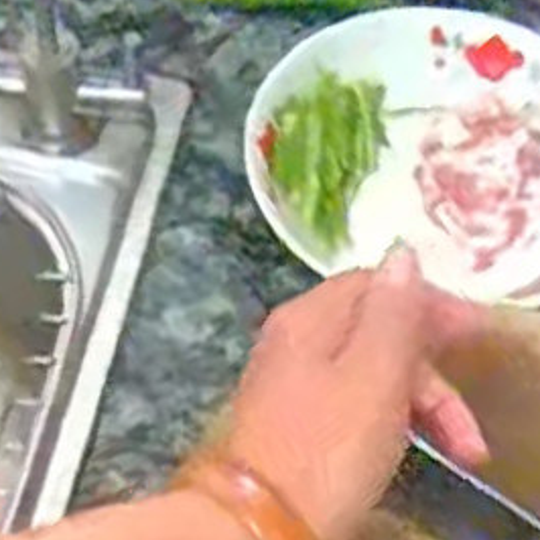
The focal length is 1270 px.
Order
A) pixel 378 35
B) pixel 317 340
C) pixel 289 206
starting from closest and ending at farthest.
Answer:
pixel 317 340
pixel 289 206
pixel 378 35

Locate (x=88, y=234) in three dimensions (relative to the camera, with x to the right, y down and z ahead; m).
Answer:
(-0.093, -0.018, 0.644)

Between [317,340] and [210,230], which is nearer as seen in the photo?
[317,340]

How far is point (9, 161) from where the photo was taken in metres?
0.66

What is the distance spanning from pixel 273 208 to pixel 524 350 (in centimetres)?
15.5

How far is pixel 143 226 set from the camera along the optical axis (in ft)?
2.09

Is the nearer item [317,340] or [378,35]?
[317,340]

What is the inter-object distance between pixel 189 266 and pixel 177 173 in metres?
0.06

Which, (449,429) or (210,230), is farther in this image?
(210,230)

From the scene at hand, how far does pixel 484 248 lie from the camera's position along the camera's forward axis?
613 mm

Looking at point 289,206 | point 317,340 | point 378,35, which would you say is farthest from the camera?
point 378,35

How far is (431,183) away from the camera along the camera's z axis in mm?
638

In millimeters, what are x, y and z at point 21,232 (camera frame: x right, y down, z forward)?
(-150, -23, 758)

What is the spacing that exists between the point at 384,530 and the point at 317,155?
0.23m

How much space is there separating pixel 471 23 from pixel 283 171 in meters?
0.15

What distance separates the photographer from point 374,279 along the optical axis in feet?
1.37

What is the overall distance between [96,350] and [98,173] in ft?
0.36

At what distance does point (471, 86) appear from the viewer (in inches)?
26.81

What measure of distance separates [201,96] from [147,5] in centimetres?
8.1

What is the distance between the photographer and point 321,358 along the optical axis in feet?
1.25

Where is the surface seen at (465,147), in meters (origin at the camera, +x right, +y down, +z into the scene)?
(0.097, -0.061, 0.638)

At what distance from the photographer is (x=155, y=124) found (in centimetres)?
66.2

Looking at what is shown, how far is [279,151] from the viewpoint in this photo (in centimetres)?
62.3
